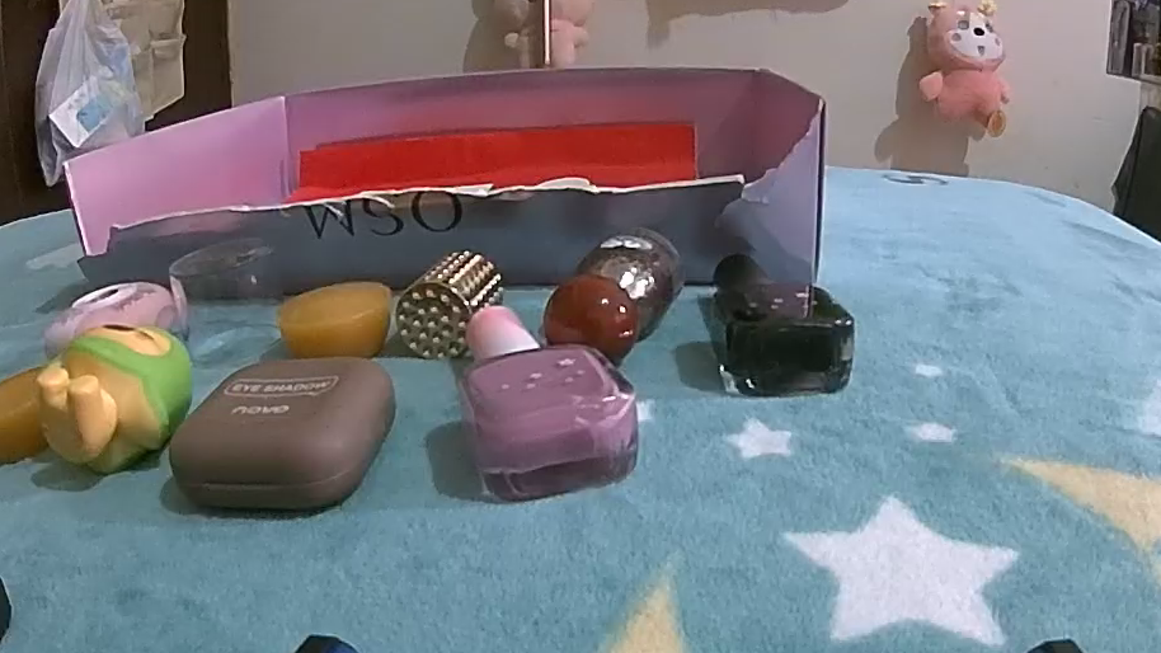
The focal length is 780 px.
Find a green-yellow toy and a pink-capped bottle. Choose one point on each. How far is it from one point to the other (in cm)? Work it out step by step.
Green-yellow toy: pixel (118, 390), depth ≈ 15.2 cm
Pink-capped bottle: pixel (549, 413), depth ≈ 15.7 cm
Gap in the image plane ≈ 11.0 cm
Depth gap = 15.7 - 15.2 = 0.5 cm
Total distance = √(gap in the image plane² + depth gap²) = √(11.0² + 0.5²) = 11.0 cm
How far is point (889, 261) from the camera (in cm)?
31.3
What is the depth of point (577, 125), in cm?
44.5
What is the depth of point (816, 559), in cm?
14.2
